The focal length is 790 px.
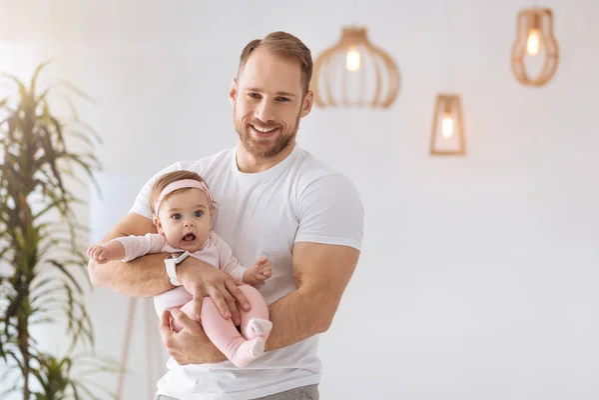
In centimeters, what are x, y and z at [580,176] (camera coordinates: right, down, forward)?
(157, -13, 442)

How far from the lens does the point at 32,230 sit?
373 cm

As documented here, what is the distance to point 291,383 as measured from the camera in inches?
71.5

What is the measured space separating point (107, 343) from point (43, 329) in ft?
1.20

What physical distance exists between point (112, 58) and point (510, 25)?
2.26 metres

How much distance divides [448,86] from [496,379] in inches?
66.0

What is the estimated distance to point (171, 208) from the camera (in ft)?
6.07

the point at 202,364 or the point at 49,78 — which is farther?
the point at 49,78

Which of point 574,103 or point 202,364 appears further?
point 574,103

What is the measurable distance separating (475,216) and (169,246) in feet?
9.54

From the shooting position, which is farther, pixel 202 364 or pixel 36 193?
pixel 36 193

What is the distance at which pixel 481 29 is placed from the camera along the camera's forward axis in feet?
14.6

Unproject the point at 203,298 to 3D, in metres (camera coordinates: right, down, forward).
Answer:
(-0.21, 0.21, 1.71)

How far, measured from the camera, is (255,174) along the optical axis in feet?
6.29

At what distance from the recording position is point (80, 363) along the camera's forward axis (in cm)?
438

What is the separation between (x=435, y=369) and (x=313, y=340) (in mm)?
2761

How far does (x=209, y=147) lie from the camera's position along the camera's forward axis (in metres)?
4.52

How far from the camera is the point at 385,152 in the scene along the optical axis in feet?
14.8

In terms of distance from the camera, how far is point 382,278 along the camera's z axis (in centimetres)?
452

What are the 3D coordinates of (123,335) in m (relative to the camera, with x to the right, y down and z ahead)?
(-1.00, 0.77, 4.48)

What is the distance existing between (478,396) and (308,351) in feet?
9.39
